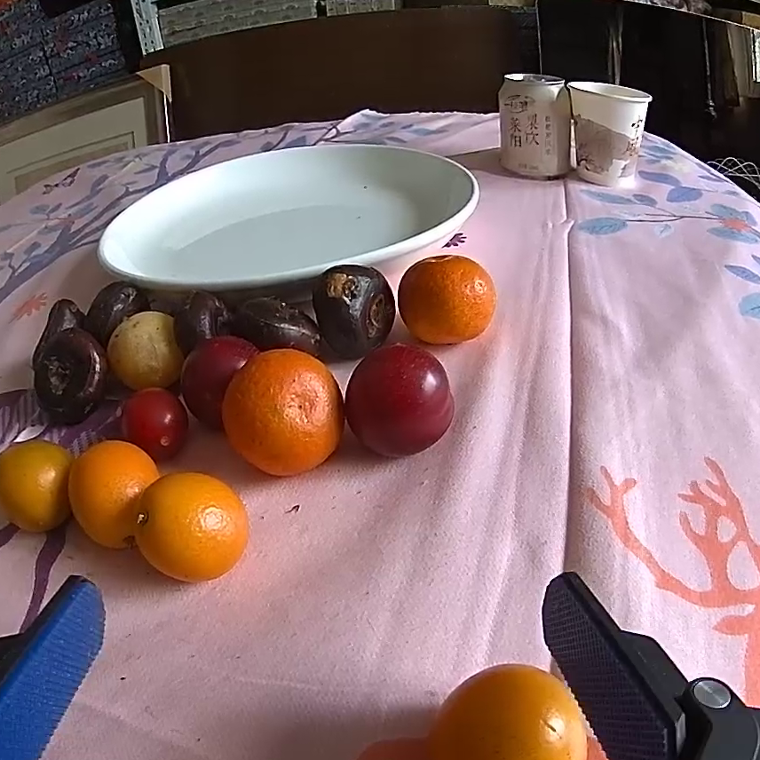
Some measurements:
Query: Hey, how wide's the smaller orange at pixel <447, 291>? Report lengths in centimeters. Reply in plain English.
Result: The span of the smaller orange at pixel <447, 291> from edge to edge is 4.5 cm.
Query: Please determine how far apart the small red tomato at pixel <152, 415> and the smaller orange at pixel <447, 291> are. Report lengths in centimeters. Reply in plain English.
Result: Taking depth into account, the small red tomato at pixel <152, 415> and the smaller orange at pixel <447, 291> are 13.6 cm apart.
